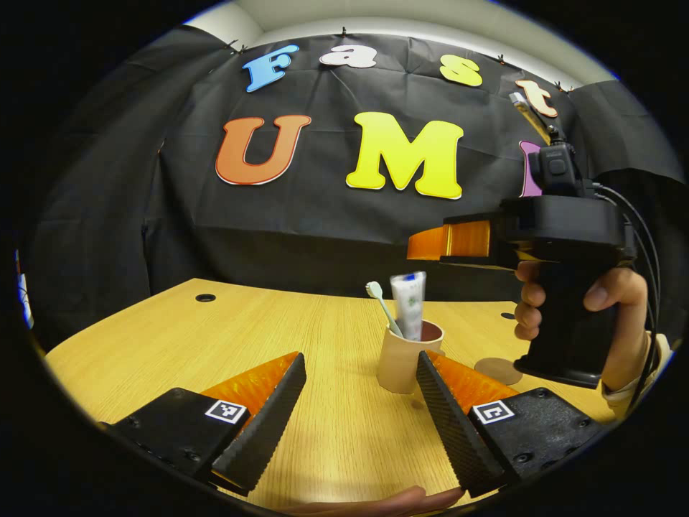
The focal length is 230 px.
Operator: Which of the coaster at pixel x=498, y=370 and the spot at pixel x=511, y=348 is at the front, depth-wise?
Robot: the coaster at pixel x=498, y=370
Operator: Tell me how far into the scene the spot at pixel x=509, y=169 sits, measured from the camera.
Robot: 56.7 cm
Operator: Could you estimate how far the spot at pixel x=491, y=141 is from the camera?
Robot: 56.1 cm
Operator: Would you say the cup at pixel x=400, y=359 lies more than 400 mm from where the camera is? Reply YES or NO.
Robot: NO
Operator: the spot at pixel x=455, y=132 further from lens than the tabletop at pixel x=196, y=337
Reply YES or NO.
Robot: YES
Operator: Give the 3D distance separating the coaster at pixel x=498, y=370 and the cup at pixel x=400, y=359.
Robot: 19.5 cm
